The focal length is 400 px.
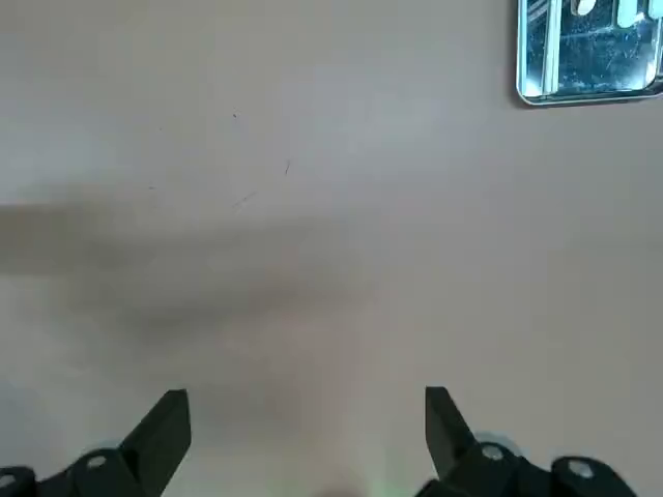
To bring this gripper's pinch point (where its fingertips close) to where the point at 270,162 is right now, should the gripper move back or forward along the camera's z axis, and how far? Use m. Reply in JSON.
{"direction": "forward", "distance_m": 0.391}

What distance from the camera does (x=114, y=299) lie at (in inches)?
23.01

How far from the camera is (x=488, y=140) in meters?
0.540

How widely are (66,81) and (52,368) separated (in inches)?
16.45

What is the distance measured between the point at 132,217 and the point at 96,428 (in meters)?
0.343

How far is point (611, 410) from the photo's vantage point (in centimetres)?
61.9

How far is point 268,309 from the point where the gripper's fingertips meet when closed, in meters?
0.441

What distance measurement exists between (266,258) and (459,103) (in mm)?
337

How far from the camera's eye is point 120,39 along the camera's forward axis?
1.691 ft

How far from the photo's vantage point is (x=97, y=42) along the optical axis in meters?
0.516

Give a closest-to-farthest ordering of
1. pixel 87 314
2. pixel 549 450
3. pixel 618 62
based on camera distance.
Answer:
pixel 618 62 < pixel 87 314 < pixel 549 450

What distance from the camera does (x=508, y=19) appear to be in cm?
51.0

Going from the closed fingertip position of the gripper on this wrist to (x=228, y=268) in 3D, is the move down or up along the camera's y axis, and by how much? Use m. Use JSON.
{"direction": "up", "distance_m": 0.028}

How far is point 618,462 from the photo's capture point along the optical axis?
0.637 m

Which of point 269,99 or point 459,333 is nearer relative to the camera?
point 269,99

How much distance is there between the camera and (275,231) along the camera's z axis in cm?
56.5

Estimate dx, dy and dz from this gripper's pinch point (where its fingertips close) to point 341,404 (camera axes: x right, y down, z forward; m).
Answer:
(0.022, 0.183, 0.462)

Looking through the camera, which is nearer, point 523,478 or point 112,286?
point 523,478

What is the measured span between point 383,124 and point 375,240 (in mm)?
158

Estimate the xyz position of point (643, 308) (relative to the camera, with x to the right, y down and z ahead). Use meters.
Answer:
(0.458, 0.085, 0.586)

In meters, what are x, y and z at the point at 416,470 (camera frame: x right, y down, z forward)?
(0.135, 0.354, 0.640)

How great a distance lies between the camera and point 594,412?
620 mm

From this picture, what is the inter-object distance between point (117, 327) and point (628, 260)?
2.468 feet

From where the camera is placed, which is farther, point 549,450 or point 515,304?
point 549,450

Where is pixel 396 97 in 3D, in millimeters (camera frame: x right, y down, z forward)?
(84, -202, 530)

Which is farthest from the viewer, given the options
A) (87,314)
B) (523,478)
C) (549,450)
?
(549,450)

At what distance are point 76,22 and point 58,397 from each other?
538 mm
